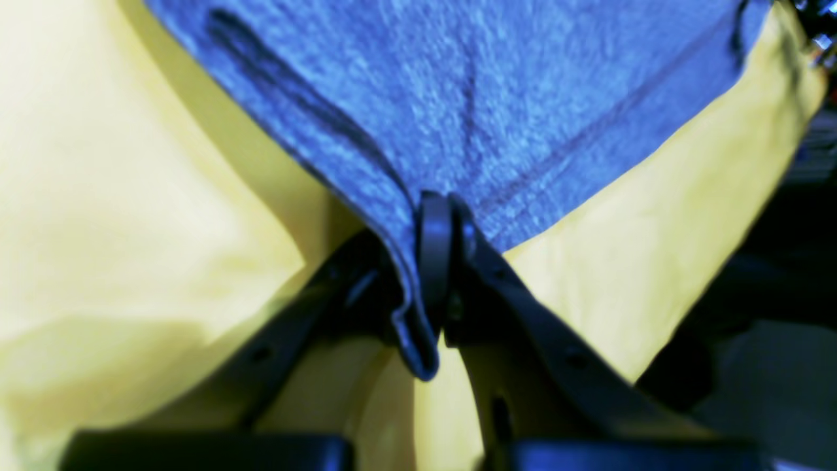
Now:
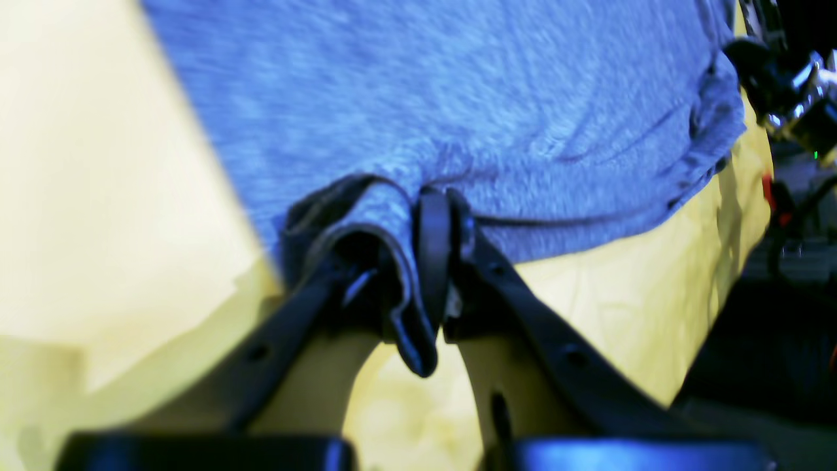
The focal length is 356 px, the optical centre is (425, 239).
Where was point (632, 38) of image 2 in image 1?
out of view
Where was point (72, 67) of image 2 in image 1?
out of view
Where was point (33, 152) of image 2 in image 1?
out of view
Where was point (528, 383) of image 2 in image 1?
on the gripper
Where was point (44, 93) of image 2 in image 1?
out of view
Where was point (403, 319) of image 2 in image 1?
on the gripper
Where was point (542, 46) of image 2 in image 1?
out of view
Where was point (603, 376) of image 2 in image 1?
on the gripper
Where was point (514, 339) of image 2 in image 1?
on the gripper
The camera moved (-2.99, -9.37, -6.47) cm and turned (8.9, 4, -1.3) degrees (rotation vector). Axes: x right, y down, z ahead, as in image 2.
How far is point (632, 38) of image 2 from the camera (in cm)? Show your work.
Same point in image 1: out of view, so can't triangulate
Depth ≈ 28.6 cm
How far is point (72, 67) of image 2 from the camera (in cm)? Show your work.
Same point in image 1: out of view, so can't triangulate
Depth ≈ 10.4 cm
